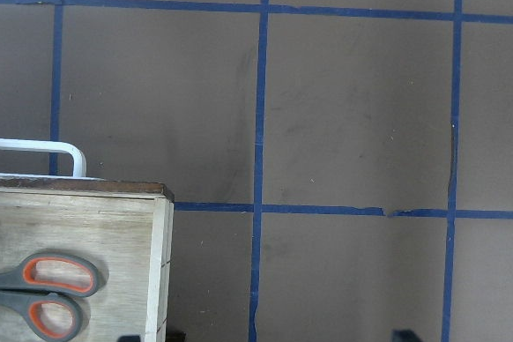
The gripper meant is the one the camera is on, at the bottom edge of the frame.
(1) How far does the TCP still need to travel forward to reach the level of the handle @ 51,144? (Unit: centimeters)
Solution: 20.9 centimetres
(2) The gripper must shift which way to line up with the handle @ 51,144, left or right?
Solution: Left
